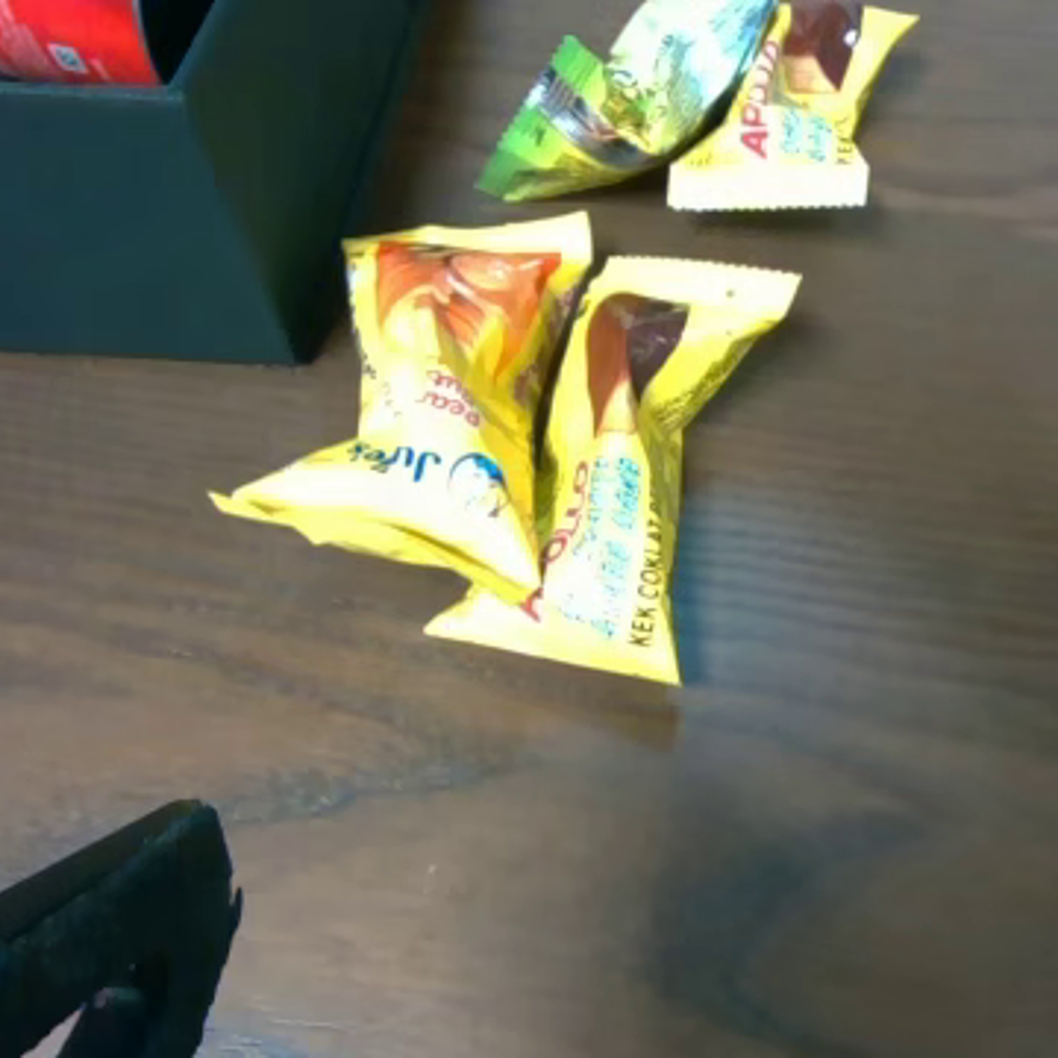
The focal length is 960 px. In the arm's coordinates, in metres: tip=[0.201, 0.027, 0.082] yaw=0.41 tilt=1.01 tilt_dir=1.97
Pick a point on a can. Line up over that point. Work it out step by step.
Can: pixel (69, 42)
Going straight down, the gripper lands at: (663, 999)
Gap right in the picture ≈ -0.131 m
Gap up in the picture ≈ 0.172 m
Picture right, in the arm's axes = (cos(yaw), sin(yaw)) = (cos(0.41), sin(0.41)) = (0.917, 0.399)
Picture up, in the arm's axes = (-sin(yaw), cos(yaw)) = (-0.399, 0.917)
Move = gap right * picture right + gap up * picture up = -0.131 * (0.917, 0.399) + 0.172 * (-0.399, 0.917) = (-0.189, 0.105) m
Goal = tip + move = (0.201, 0.027) + (-0.189, 0.105) = (0.012, 0.132) m
Length of the move = sqrt((-0.189)^2 + 0.105^2) = 0.216 m
Already lined up (within 0.02 m)? 0.216 >= 0.02, so no
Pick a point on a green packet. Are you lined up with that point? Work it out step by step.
Green packet: pixel (609, 113)
Going straight down, the gripper lands at: (663, 999)
Gap right in the picture ≈ -0.018 m
Gap up in the picture ≈ 0.211 m
Picture right, in the arm's axes = (cos(yaw), sin(yaw)) = (cos(0.41), sin(0.41)) = (0.917, 0.399)
Picture up, in the arm's axes = (-sin(yaw), cos(yaw)) = (-0.399, 0.917)
Move = gap right * picture right + gap up * picture up = -0.018 * (0.917, 0.399) + 0.211 * (-0.399, 0.917) = (-0.101, 0.186) m
Goal = tip + move = (0.201, 0.027) + (-0.101, 0.186) = (0.100, 0.213) m
Length of the move = sqrt((-0.101)^2 + 0.186^2) = 0.212 m
Lined up (within 0.02 m)? 0.212 >= 0.02, so no
